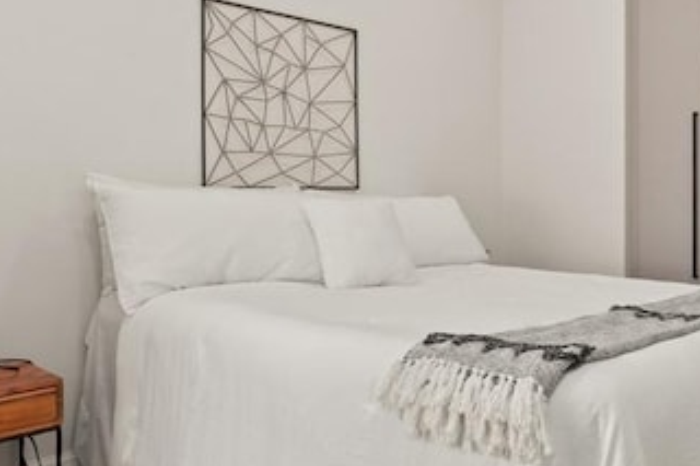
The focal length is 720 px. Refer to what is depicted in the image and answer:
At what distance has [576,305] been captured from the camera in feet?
6.31

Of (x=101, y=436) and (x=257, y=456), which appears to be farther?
(x=101, y=436)

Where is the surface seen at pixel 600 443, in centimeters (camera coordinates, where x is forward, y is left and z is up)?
(107, -39, -33)

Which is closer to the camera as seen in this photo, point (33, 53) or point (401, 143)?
point (33, 53)

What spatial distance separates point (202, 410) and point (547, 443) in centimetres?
104

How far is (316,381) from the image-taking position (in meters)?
1.52

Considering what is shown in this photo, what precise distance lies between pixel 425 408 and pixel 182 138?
6.08 feet

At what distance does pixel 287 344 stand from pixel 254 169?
1454 mm

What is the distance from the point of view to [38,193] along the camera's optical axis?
8.19ft

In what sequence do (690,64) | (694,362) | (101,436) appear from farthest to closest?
(690,64) → (101,436) → (694,362)

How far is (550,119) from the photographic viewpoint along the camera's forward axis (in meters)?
3.75

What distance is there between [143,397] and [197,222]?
0.57 metres

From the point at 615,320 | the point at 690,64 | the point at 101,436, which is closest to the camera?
the point at 615,320

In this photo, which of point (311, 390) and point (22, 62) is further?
point (22, 62)

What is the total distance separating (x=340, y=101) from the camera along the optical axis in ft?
10.7

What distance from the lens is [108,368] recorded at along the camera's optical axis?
2.36 m

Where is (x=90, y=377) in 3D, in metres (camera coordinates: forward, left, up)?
(2.48, 0.80, -0.46)

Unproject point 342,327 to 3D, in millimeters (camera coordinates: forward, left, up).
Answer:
(1646, 9, -213)

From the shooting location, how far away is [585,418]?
108 centimetres

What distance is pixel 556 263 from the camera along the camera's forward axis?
147 inches

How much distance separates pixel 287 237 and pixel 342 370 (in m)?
1.10

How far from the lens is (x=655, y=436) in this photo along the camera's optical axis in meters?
1.10

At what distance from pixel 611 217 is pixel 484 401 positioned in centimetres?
262
